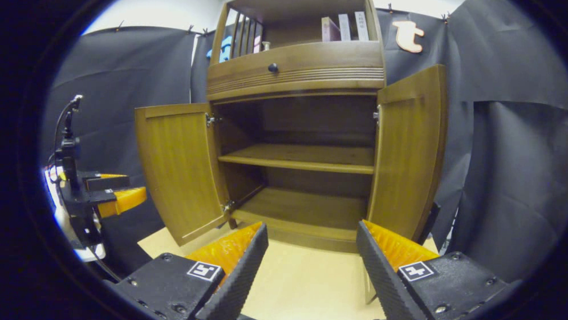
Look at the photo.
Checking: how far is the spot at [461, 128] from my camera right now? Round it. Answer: Roughly 64 centimeters
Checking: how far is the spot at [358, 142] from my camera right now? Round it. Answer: Roughly 77 centimeters
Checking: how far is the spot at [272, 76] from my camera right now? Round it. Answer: Roughly 45 centimeters
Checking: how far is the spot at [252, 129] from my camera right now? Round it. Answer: Roughly 87 centimeters
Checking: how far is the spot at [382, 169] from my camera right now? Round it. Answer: Roughly 36 centimeters
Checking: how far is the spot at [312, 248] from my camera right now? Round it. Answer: Roughly 62 centimeters
